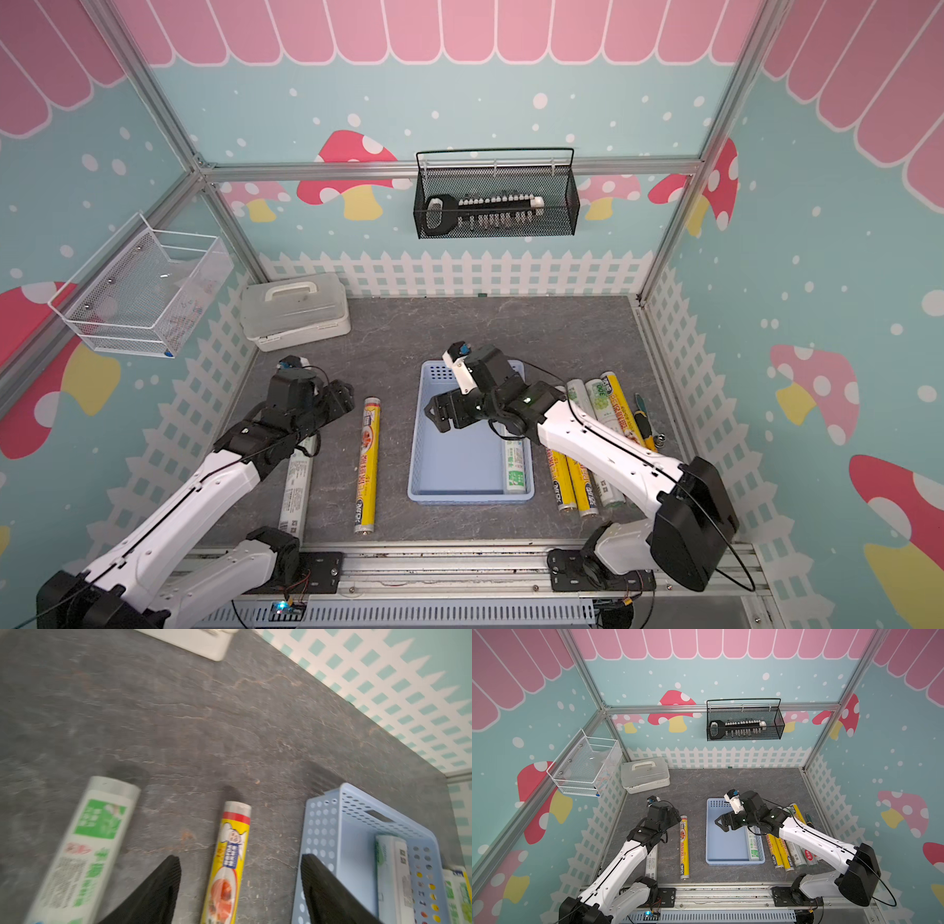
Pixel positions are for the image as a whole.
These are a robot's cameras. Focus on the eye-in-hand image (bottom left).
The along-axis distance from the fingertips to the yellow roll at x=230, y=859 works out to 7.7 cm.
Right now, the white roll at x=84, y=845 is 15.3 cm from the gripper tips.
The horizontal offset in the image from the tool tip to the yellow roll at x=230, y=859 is 0.9 cm left.
